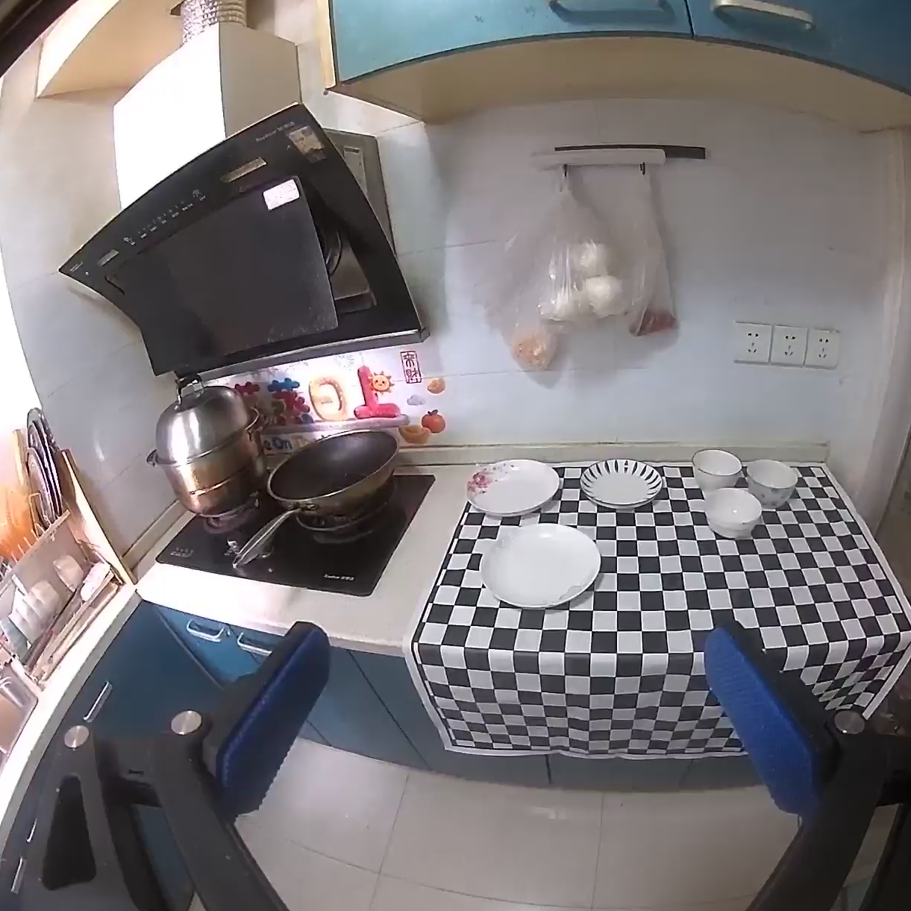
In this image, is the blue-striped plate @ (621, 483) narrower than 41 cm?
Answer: yes
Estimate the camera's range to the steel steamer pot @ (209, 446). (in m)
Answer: 0.899 m
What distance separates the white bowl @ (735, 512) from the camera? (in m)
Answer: 0.860 m
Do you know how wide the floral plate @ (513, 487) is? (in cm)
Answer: 21.1 cm
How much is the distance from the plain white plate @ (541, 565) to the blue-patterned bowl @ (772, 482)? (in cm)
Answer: 54.9 cm
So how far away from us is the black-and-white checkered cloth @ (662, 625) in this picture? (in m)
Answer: 0.696 m
